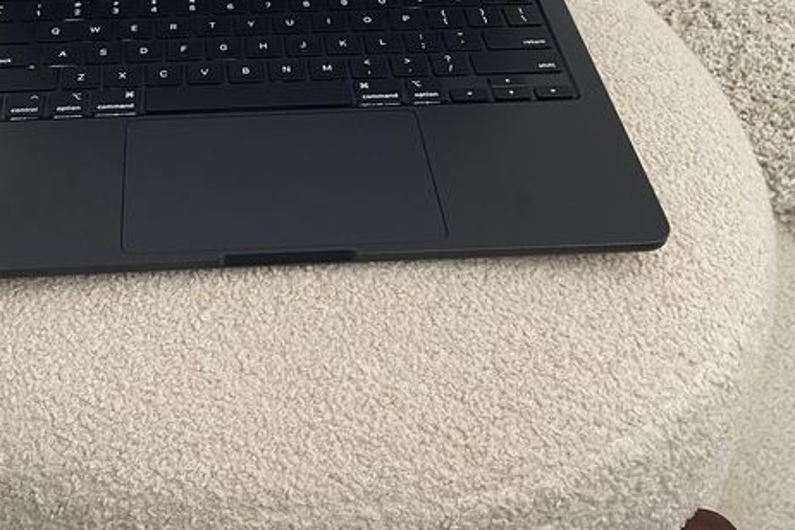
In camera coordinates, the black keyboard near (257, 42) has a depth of 91.9 cm.
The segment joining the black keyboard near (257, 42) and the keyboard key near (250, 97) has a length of 3.9 cm.
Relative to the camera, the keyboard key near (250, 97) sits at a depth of 88.9 cm.
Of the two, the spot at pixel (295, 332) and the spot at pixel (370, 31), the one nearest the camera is the spot at pixel (295, 332).
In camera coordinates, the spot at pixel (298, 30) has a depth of 92.5 cm.
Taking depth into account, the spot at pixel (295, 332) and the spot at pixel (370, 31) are 17.7 cm apart.
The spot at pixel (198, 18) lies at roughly 93.4 cm from the camera.
